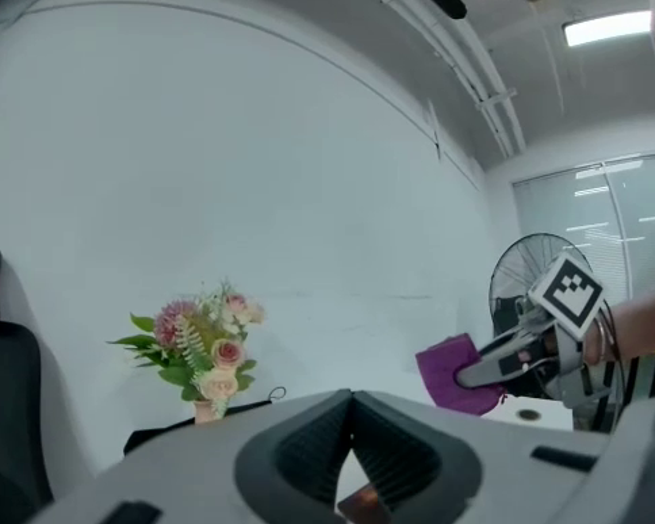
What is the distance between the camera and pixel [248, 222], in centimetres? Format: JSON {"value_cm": 52.1}
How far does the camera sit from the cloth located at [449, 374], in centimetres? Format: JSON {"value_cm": 18.2}
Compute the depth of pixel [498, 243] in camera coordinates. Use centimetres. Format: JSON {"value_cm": 198.6}
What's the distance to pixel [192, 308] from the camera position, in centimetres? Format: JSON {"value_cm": 23.8}
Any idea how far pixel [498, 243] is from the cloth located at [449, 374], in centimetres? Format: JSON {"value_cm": 266.6}
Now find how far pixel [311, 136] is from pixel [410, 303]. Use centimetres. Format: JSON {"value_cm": 77.2}
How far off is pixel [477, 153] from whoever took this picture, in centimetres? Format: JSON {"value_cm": 227.7}
